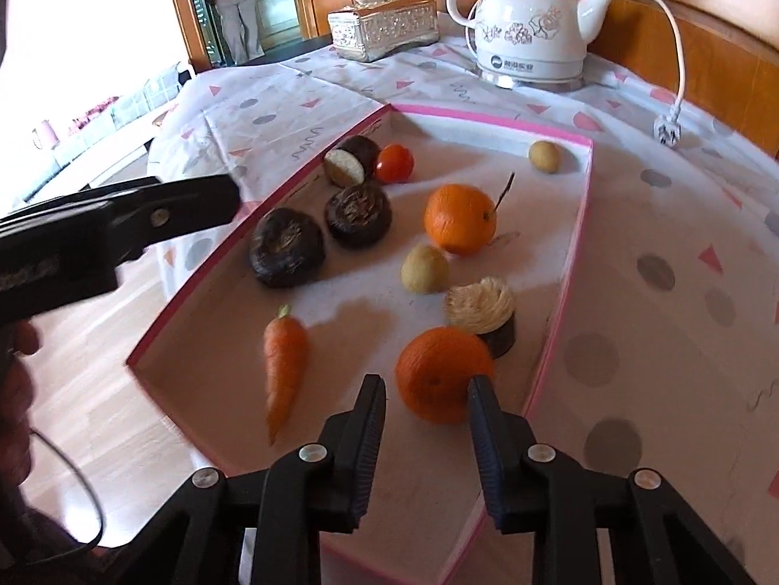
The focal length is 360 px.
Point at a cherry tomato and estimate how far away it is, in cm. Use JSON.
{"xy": [394, 163], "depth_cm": 24.1}
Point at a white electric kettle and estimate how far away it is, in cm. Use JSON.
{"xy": [530, 20], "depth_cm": 31.1}
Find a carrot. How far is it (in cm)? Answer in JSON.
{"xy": [285, 360], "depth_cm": 15.3}
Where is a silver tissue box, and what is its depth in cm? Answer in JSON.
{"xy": [384, 26], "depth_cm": 47.4}
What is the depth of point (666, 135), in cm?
28.9
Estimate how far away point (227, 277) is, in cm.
19.9
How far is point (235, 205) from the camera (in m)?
0.114
